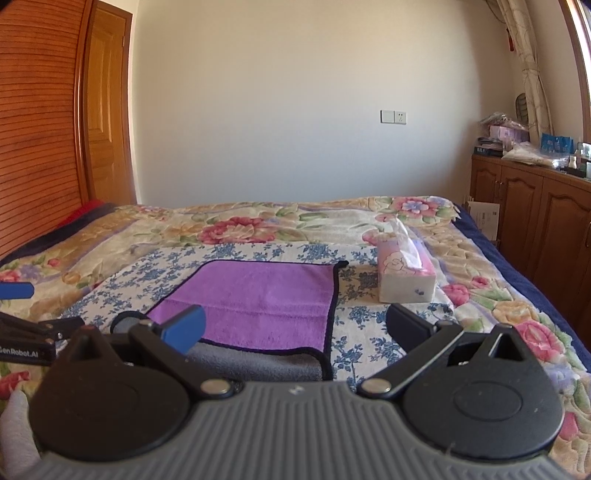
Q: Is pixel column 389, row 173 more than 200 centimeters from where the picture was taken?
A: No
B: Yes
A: A
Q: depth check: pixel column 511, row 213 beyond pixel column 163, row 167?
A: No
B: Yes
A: A
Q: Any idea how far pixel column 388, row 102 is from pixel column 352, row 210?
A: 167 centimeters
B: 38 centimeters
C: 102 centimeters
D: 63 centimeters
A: C
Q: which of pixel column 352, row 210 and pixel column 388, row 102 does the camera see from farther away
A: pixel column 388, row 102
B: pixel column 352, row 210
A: A
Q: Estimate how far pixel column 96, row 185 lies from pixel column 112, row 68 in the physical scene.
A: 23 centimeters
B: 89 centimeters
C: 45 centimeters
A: B
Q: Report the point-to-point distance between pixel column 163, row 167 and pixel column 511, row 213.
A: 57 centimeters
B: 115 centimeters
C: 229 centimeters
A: C
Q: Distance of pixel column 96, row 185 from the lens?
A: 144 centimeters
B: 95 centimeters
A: A
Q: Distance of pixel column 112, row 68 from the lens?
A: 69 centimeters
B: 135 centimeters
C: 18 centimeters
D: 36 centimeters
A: B
